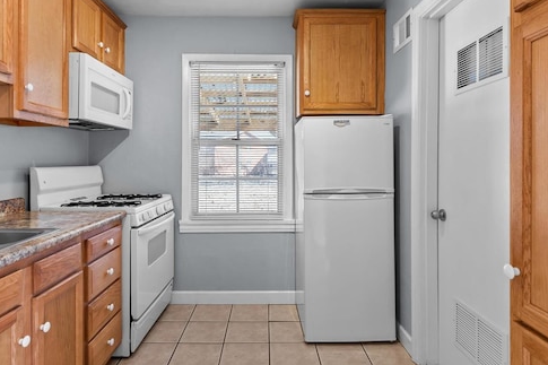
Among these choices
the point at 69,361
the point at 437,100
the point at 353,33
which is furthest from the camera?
the point at 353,33

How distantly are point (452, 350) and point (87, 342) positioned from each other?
6.53 feet

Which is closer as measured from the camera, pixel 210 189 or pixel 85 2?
pixel 85 2

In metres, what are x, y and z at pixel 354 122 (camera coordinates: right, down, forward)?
(0.54, -0.41, 2.56)

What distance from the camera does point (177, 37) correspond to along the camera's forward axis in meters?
3.21

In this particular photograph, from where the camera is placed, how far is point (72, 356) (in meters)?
1.76

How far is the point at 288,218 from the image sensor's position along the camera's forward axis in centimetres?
334

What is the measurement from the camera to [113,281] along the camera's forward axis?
2260 millimetres

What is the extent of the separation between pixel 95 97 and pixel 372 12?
214cm

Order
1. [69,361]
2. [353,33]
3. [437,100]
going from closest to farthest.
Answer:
1. [69,361]
2. [437,100]
3. [353,33]

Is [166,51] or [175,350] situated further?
[166,51]

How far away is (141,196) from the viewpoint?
3.07 metres

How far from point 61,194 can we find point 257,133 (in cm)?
162

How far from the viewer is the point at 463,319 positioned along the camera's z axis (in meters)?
2.05

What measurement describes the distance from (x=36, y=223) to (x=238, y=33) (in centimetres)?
223

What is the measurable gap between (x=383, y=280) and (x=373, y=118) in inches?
44.0

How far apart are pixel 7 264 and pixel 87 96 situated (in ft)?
4.59

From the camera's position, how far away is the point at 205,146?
331 cm

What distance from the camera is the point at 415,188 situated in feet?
7.66

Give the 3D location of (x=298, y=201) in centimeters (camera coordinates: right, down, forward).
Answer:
(19, 14, 287)

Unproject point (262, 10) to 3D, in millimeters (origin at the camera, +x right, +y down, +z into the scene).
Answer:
(-96, -1440, 3090)

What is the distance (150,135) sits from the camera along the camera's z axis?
3.24m

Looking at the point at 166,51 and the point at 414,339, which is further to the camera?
the point at 166,51
